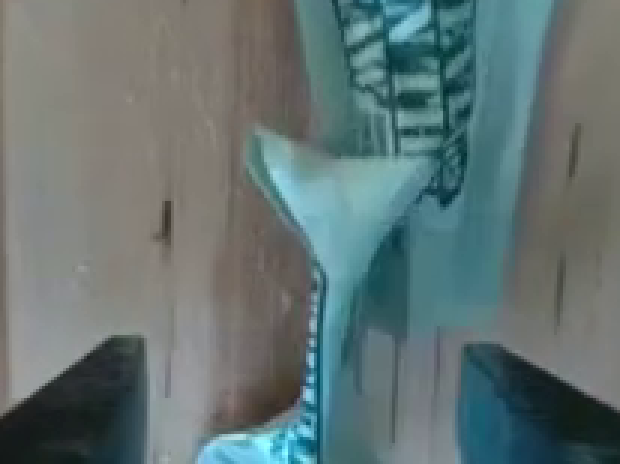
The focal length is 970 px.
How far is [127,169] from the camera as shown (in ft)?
0.37

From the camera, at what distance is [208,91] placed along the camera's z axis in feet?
0.37

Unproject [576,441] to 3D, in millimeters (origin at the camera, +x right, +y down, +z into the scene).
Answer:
(22, 18, 85)

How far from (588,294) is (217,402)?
4.9 cm

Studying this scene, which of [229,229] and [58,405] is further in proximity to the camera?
[229,229]

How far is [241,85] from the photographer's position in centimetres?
11.2

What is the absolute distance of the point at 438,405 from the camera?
0.419ft

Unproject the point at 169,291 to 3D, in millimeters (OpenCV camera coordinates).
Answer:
(-17, 7, 118)

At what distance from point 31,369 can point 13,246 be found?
1.6 cm

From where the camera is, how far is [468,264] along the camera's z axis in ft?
0.39

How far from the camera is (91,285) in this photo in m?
0.12

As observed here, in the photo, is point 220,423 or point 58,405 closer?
point 58,405

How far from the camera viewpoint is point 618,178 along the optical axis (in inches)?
4.80

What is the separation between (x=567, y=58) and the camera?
0.12 meters

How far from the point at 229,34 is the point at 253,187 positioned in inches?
0.72

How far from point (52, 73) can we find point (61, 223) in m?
0.02
